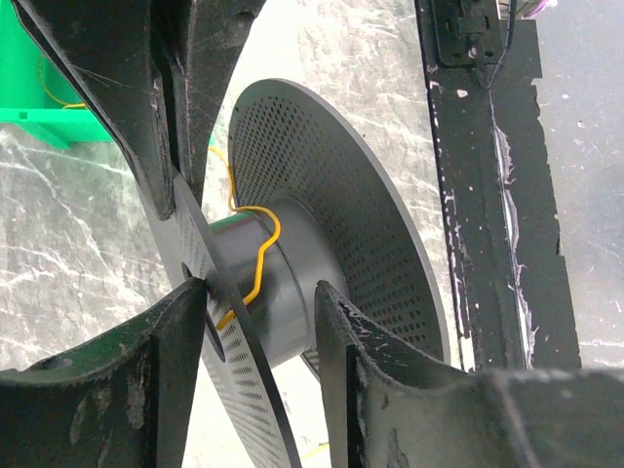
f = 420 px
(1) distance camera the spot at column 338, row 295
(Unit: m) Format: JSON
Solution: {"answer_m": 0.121}
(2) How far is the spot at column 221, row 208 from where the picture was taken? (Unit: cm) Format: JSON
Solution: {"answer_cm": 41.0}
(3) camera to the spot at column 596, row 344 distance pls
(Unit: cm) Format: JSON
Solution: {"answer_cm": 44.1}
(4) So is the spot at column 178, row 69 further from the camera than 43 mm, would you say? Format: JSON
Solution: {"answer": true}
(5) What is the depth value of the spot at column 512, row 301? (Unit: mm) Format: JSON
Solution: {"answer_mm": 436}
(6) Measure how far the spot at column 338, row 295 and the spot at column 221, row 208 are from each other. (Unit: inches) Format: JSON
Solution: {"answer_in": 12.1}
